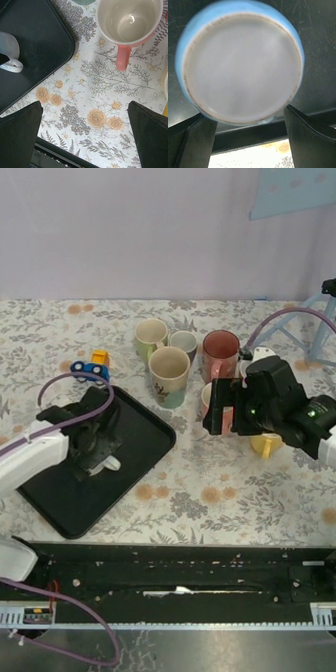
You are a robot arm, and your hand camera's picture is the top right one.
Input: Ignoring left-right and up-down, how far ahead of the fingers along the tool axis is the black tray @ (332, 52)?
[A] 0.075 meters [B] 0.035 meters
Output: A
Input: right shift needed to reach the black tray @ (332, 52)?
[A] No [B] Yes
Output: B
